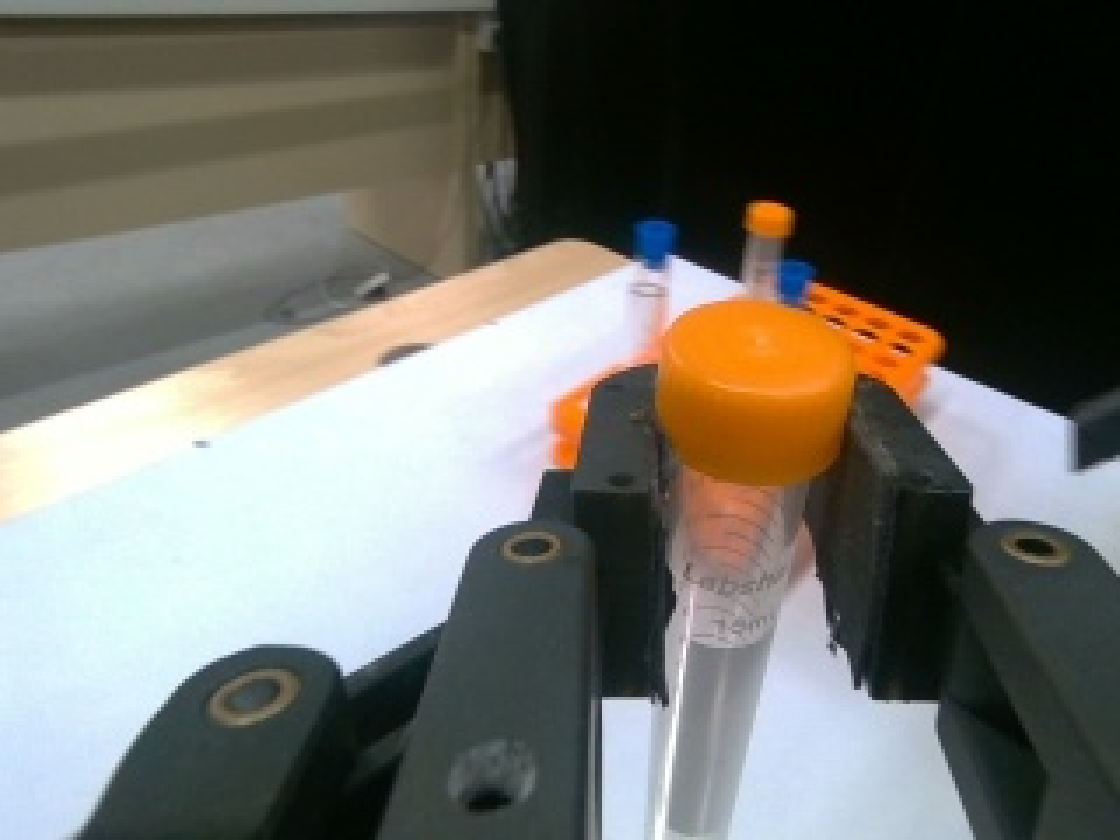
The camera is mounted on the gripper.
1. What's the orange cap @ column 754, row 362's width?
About 2.2 centimetres across.
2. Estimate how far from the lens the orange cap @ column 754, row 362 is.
It's about 8.8 centimetres away.
